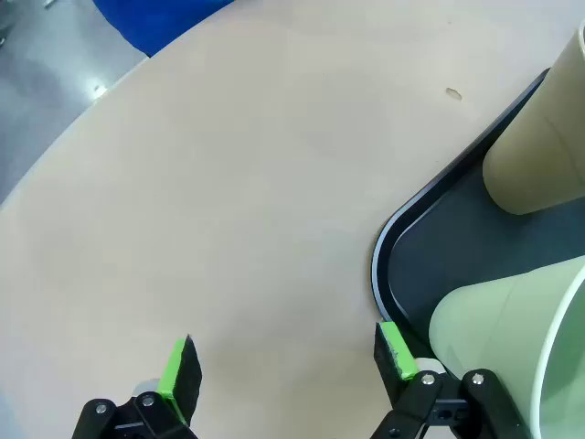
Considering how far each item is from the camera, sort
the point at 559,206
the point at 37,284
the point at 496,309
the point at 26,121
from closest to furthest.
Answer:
the point at 496,309
the point at 559,206
the point at 37,284
the point at 26,121

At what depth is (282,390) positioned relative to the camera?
22.5 cm

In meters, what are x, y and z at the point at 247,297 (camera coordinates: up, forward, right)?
(-0.054, 0.240, -0.033)

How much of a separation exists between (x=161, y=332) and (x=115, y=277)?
6.3 centimetres

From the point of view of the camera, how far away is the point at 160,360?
237mm

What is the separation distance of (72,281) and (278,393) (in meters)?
0.21

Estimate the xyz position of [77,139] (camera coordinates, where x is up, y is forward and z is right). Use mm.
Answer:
(87, 285, -222)

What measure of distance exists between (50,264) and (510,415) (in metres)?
0.36

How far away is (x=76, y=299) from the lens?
10.00 inches

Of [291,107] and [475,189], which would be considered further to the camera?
[291,107]

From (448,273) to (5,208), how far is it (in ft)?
1.50

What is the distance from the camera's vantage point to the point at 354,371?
223 mm

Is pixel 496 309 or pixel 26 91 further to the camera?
pixel 26 91

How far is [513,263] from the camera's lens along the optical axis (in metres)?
0.22

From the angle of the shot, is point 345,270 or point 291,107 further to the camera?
point 291,107

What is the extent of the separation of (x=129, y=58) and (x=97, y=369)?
62.29 inches

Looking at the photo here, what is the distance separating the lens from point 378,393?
8.56 inches

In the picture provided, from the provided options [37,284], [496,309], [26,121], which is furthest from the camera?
[26,121]

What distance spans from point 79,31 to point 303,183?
2081mm

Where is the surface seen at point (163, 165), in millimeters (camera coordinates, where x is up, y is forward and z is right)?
(51, 267, -110)

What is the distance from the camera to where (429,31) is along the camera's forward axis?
267 millimetres

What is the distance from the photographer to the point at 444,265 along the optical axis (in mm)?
228

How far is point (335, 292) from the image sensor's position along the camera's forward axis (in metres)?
0.23
